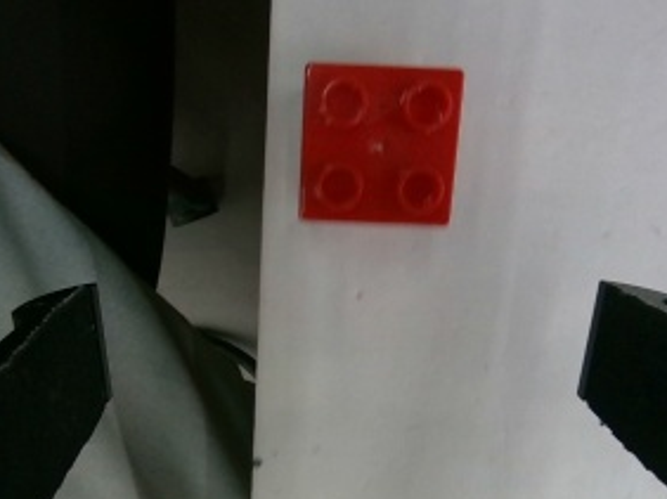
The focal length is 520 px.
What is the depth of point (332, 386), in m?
0.153
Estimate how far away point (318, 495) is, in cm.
16.0
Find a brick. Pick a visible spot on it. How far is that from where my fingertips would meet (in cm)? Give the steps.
Where the fingertips would meet: at (328, 313), depth ≈ 11.2 cm
Brick: at (381, 143), depth ≈ 10.1 cm
Forward = object depth − fingertip depth = 10.1 − 11.2 = -1.1 cm
Right of the fingertips ≈ 1.0 cm
Down from the fingertips ≈ -3.4 cm
Distance = √(forward² + right² + down²) = √((-1.1)² + 1.0² + (-3.4)²) = 3.7 cm
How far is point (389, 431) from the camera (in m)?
0.156
